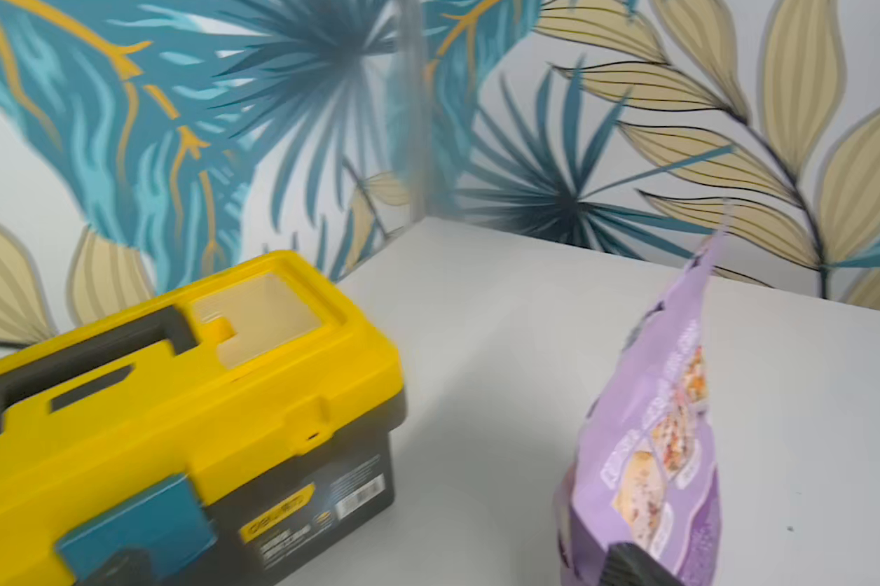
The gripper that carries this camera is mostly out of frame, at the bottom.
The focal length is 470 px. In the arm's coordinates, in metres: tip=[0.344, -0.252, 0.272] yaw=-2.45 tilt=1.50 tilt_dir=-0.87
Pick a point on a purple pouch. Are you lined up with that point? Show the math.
Purple pouch: at (639, 484)
Where the gripper would land if it went straight down: below the picture
Offset right in the picture ≈ 0.110 m
Offset up in the picture ≈ 0.086 m
Picture right, in the arm's axes = (cos(yaw), sin(yaw)) = (cos(-2.45), sin(-2.45)) = (-0.770, -0.638)
Picture up, in the arm's axes = (-sin(yaw), cos(yaw)) = (0.638, -0.770)
Move = offset right × picture right + offset up × picture up = 0.110 × (-0.770, -0.638) + 0.086 × (0.638, -0.770) = (-0.030, -0.136) m
New position = tip + move = (0.344, -0.252) + (-0.030, -0.136) = (0.314, -0.388) m
Length of the move = √((-0.030)² + (-0.136)²) = 0.139 m
Lined up (within 0.02 m)? 0.139 ≥ 0.02, so no
